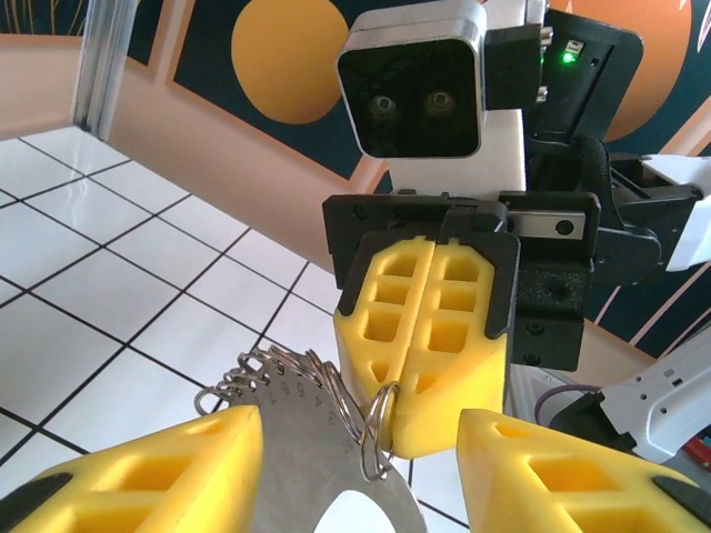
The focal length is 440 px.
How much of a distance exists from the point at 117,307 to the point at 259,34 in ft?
1.404

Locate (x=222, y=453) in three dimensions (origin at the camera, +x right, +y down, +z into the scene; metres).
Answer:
(-0.021, 0.030, 0.071)

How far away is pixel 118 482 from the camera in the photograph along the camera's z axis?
0.216 feet

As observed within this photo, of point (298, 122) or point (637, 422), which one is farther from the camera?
point (298, 122)

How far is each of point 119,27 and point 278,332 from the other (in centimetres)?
50.8

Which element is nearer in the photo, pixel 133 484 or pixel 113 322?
pixel 133 484

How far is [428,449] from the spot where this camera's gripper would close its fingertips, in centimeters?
3.2

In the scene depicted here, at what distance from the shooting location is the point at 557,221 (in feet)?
0.518

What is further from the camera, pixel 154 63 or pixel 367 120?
pixel 154 63

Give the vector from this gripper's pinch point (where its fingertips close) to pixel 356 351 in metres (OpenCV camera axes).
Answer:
(-0.001, -0.011, 0.030)

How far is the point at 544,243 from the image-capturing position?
0.535 feet

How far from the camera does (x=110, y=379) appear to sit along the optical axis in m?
0.367

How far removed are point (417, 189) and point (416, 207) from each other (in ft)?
0.057

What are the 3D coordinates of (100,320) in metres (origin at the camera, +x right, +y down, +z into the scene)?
(-0.236, 0.048, 0.406)

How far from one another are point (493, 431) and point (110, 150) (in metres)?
0.702

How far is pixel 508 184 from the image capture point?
16.6cm

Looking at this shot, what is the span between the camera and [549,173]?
0.228m

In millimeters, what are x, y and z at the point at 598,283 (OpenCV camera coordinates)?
(132, 8, 235)

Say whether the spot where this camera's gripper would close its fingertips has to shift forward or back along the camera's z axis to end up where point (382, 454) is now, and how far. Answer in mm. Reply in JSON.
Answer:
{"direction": "forward", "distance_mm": 20}

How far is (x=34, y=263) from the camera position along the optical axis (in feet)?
1.379

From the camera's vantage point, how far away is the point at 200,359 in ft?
1.403

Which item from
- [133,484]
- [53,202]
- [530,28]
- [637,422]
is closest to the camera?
[133,484]

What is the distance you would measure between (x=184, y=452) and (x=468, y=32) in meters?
0.121

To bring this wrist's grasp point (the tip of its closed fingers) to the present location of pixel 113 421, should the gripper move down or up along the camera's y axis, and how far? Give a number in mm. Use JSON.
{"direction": "down", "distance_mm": 85}

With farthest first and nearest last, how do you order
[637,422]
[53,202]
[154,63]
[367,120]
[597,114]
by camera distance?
[154,63]
[53,202]
[637,422]
[597,114]
[367,120]

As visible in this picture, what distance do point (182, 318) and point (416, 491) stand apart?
0.293 meters

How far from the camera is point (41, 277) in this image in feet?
1.350
